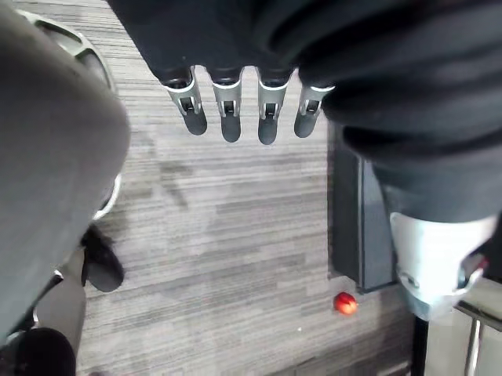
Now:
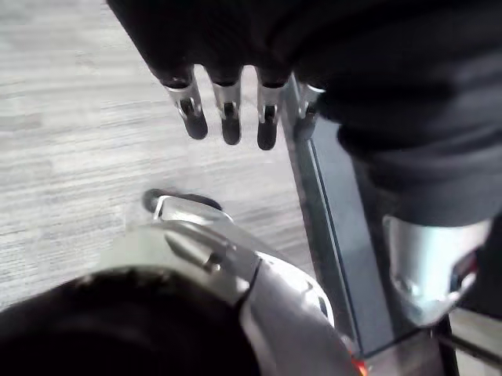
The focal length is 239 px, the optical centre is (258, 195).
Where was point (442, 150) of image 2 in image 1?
on the gripper
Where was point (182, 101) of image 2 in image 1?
on the gripper
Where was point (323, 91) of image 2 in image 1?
on the gripper
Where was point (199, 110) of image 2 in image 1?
on the gripper
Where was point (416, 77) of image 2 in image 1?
on the gripper
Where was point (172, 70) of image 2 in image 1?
on the gripper
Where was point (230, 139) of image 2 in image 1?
on the gripper
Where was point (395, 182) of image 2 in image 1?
on the gripper
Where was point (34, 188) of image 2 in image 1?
hidden
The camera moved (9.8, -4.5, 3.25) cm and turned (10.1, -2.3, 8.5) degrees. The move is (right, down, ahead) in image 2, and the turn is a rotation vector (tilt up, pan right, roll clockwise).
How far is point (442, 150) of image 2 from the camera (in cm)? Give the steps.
Same point in image 1: it moves with the camera, so can't triangulate
Depth by eye ≈ 6.3 cm
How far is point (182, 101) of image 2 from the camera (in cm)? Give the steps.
Same point in image 1: it moves with the camera, so can't triangulate
Depth by eye ≈ 12.4 cm
